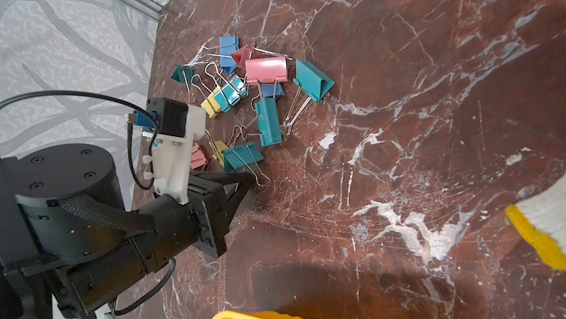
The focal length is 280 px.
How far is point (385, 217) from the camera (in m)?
0.242
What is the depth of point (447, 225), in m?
0.209
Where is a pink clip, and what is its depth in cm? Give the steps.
Pixel: (265, 71)
Edge pixels: (246, 71), (287, 69)
Apparent size = √((287 - 246)² + (71 - 69)²) = 41 px
Actual size ≈ 5.0 cm
Distance from the camera = focal length × actual size / apparent size = 280 × 5.0 / 41 = 34.1 cm
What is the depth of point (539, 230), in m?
0.169
